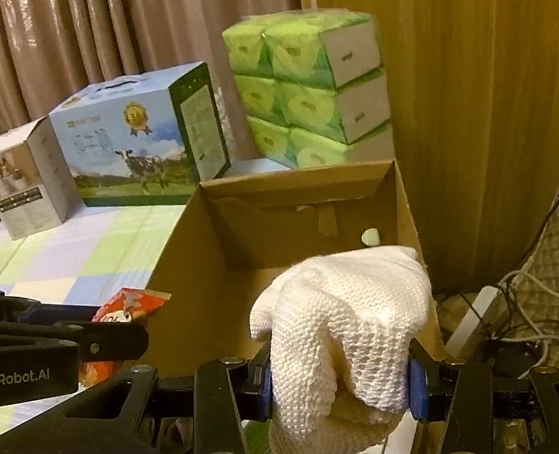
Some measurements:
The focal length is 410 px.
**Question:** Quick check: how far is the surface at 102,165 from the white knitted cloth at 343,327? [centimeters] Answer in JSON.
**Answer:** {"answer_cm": 65.2}

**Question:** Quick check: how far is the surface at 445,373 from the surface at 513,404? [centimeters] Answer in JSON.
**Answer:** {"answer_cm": 2.0}

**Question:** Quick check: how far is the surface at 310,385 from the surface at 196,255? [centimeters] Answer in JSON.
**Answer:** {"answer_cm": 32.3}

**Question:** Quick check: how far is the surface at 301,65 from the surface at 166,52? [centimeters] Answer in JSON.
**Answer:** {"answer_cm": 108.0}

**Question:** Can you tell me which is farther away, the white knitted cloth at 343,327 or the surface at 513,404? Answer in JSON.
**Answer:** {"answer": "white knitted cloth at 343,327"}

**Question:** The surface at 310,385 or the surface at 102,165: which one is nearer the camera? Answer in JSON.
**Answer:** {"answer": "surface at 310,385"}

